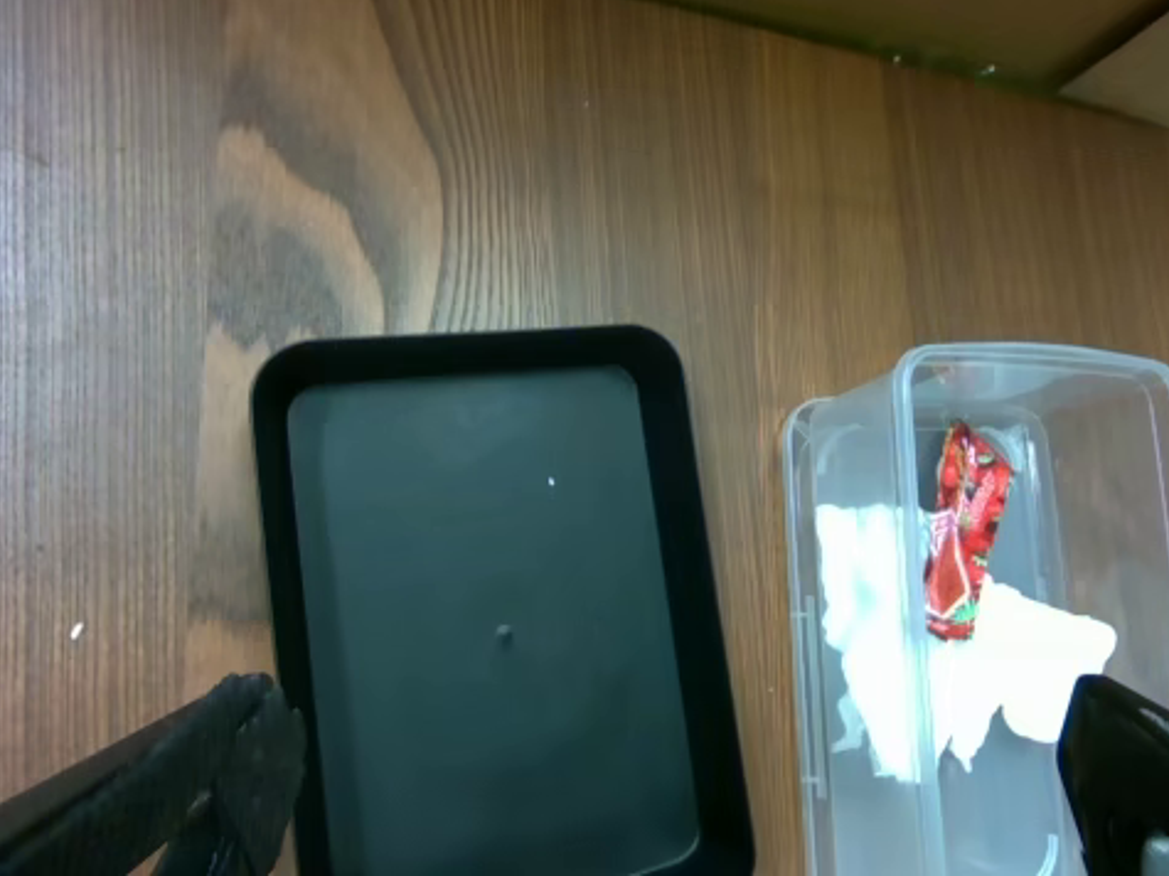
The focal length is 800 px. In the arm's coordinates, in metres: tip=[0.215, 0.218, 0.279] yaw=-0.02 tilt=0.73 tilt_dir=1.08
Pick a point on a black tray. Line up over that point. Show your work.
Black tray: at (495, 601)
Where the gripper would land: (433, 614)
Gap right in the picture: about 0.029 m
Gap up in the picture: about 0.006 m
Picture right, in the arm's axes = (cos(yaw), sin(yaw)) = (cos(-0.02), sin(-0.02)) = (1.000, -0.020)
Picture up, in the arm's axes = (-sin(yaw), cos(yaw)) = (0.020, 1.000)
Move = gap right * picture right + gap up * picture up = 0.029 * (1.000, -0.020) + 0.006 * (0.020, 1.000) = (0.029, 0.005) m
Goal = tip + move = (0.215, 0.218) + (0.029, 0.005) = (0.244, 0.223) m
Length of the move = sqrt(0.029^2 + 0.005^2) = 0.029 m
Lined up before the move (within 0.02 m)? 0.029 >= 0.02, so no
